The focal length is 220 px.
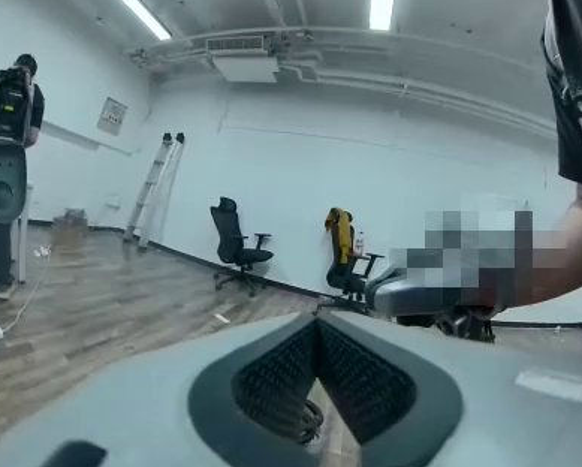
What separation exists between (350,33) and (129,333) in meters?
3.893

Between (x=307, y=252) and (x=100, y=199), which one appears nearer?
(x=307, y=252)

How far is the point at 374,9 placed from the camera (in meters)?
1.604

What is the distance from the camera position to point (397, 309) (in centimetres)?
18.0

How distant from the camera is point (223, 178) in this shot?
3.253 m

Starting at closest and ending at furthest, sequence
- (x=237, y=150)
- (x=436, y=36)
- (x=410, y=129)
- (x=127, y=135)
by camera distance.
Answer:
(x=436, y=36) → (x=410, y=129) → (x=237, y=150) → (x=127, y=135)

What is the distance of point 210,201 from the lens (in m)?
3.314

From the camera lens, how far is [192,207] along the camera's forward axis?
338.7 centimetres

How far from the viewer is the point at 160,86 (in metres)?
3.488

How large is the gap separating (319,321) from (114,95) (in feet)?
17.671

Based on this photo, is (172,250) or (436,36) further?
(172,250)

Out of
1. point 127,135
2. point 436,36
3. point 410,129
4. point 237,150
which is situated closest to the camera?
point 436,36

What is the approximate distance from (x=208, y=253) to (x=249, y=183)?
1.209 metres

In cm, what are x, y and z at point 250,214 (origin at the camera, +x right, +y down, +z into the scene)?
(-57.2, -25.9, 317.7)

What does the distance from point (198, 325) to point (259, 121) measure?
2746 millimetres

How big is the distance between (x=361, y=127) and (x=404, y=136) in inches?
24.26

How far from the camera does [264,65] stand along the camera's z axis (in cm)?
272.5

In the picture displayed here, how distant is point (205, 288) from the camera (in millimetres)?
2566

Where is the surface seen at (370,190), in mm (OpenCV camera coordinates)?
(1046, -554, 2835)

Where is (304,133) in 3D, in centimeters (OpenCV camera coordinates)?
(17.8, -138.9, 296.3)

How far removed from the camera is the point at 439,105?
8.307 feet

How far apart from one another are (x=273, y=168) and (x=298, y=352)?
314.7cm

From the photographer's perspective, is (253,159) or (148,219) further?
(148,219)
